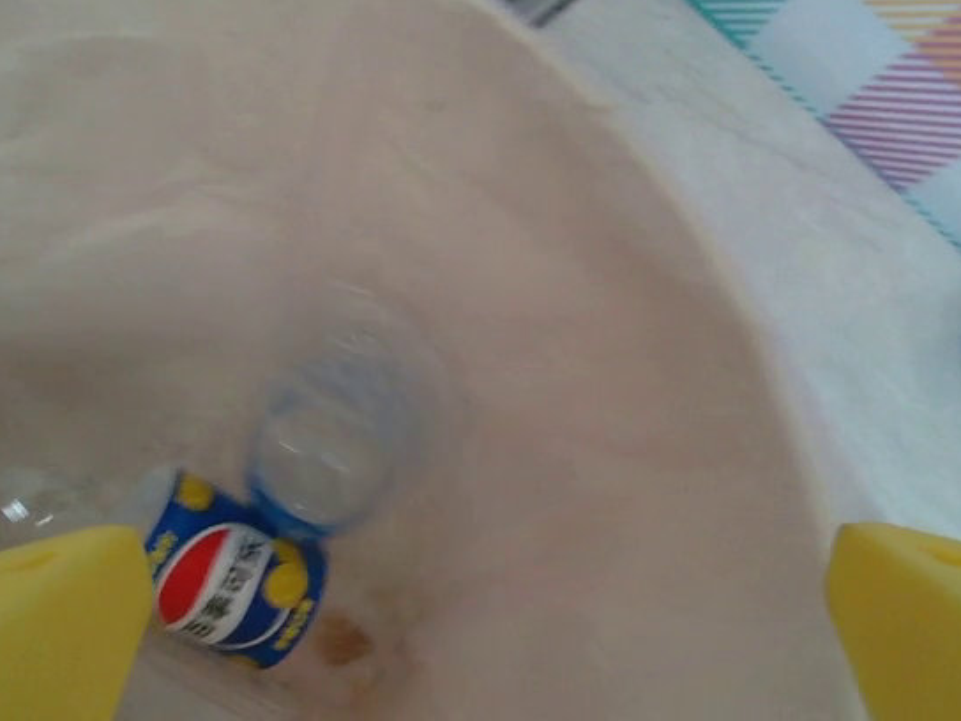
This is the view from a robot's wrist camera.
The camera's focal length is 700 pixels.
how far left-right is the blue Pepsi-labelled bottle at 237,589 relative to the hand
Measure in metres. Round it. 0.09m left, approximately.
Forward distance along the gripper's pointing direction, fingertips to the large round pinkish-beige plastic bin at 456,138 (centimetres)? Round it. The large round pinkish-beige plastic bin at 456,138: 9cm.
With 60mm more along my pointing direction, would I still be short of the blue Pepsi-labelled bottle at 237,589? Yes.
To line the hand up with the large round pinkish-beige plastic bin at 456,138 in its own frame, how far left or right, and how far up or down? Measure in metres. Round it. Move the gripper 0.01m left and 0.04m up.
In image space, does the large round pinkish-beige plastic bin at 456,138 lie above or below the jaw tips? In the 2D image, the large round pinkish-beige plastic bin at 456,138 is above the jaw tips.
